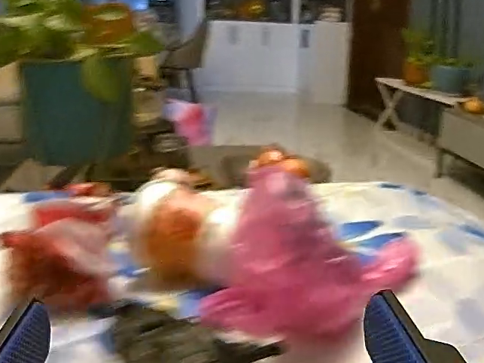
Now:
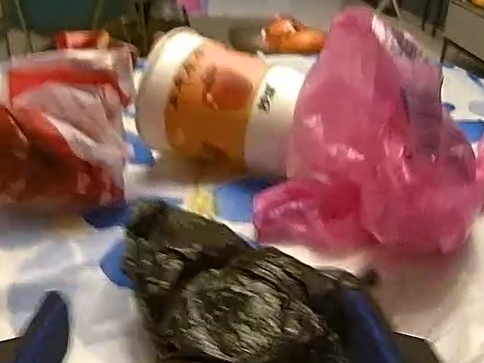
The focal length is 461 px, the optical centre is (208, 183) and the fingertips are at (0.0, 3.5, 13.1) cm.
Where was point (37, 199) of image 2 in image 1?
[53, 297]
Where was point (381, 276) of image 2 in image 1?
[289, 351]
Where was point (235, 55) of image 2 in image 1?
[199, 197]
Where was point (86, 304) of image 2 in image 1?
out of view
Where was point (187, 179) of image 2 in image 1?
[163, 288]
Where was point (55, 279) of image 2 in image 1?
[61, 349]
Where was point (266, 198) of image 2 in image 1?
[212, 299]
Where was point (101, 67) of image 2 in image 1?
[99, 208]
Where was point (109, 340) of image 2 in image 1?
out of view
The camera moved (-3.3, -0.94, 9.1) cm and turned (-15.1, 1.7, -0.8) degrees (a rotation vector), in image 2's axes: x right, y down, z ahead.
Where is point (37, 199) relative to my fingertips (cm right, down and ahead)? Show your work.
Match in image 1: (53, 297)
Lens distortion: too large to triangulate
Estimated depth ≈ 19.8 cm
Right of the camera ≈ -7.8 cm
Down from the camera ≈ 0.7 cm
From the fingertips = (right, down, depth) - fingertips = (-7.8, 0.7, 19.8) - (0.0, 3.5, 13.1) = (-7.8, -2.8, 6.7) cm
Between the fingers? no
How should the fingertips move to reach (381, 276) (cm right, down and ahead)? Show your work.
Match in image 1: (289, 351)
Lens distortion: large, but it has little effect on this depth
Corrected for the turn = (289, 351) rotated by (15.1, -1.7, 0.8) degrees = (269, 223)
Disparity in x = 269 - 381 = -112 px
Pixels from centre = 269 - 208 = 61 px
Depth = (focal length · move right - pixels from centre · move ahead) / disparity = (461 · (-3.3) - 61 · 9.1) / (-112) = (-1521.3 - 555.1) / (-112) = -2076.4 / (-112) = 18.5 cm
Right of the camera ≈ 7.4 cm
Down from the camera ≈ 4.0 cm
From the fingertips = (right, down, depth) - fingertips = (7.4, 4.0, 18.5) - (0.0, 3.5, 13.1) = (7.4, 0.5, 5.4) cm
Between the fingers? no
